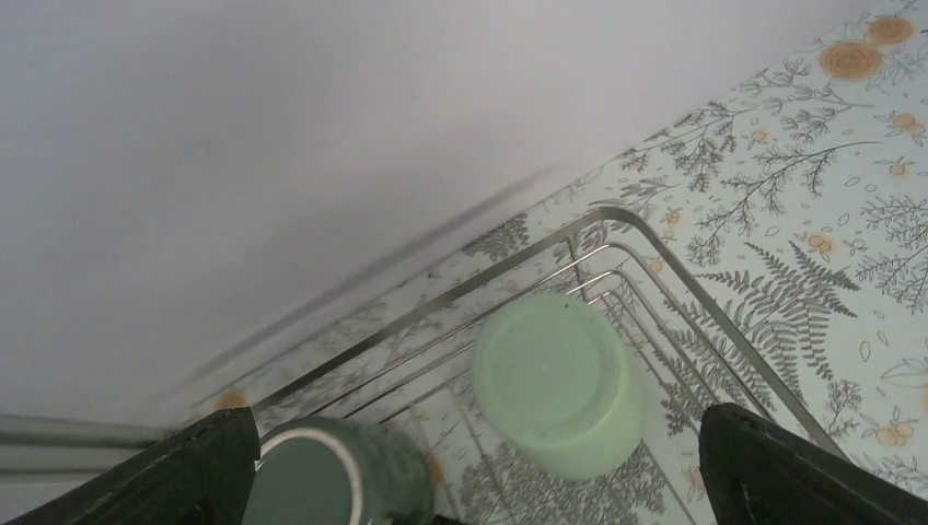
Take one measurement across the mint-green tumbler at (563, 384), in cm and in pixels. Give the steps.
Actual span ≈ 5.6 cm
Endpoints: (496, 426), (624, 348)
Apparent span = √((624 − 496)² + (426 − 348)²) = 150 px
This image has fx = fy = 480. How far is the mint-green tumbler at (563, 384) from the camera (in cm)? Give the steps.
Distance = focal length × actual span / apparent span = 480 × 5.6 / 150 = 17.9 cm
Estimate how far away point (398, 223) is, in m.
0.329
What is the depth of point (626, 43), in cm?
28.9
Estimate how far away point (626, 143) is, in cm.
37.8
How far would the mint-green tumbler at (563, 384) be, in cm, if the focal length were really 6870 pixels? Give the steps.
Distance = focal length × actual span / apparent span = 6870 × 5.6 / 150 = 256.5 cm
